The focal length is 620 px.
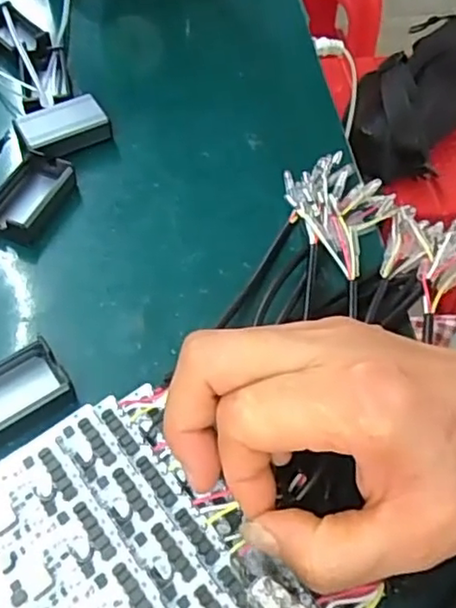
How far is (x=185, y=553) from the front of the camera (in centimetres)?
21.7

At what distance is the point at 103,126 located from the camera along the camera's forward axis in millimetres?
347

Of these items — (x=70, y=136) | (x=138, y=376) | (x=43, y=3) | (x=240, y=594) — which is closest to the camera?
(x=240, y=594)

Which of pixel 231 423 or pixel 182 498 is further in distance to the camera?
pixel 182 498

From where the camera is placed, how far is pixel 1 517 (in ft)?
0.700

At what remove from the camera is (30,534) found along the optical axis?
8.30 inches

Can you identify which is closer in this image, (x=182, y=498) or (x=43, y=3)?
(x=182, y=498)

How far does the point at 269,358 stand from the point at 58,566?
97 millimetres

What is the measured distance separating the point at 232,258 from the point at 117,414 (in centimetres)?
10.4

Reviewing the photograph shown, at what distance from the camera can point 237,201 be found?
33.5 centimetres

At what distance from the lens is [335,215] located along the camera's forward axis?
31.3cm

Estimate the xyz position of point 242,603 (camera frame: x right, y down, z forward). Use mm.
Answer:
(4, 98, 214)

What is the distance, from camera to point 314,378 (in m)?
0.193

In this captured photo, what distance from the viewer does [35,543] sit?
20.9 centimetres

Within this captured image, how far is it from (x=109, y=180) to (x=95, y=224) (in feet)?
0.108

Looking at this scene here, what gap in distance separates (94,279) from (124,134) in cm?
10.5

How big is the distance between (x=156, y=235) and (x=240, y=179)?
0.060 metres

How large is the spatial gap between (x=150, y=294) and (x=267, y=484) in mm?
119

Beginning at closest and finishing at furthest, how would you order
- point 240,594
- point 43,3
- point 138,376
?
point 240,594
point 138,376
point 43,3

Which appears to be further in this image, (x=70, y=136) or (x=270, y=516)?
(x=70, y=136)

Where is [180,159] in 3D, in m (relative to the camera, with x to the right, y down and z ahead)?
(-0.028, -0.085, 0.353)

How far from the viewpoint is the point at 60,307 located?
294mm

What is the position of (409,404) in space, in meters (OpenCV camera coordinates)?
(0.052, 0.028, 0.185)
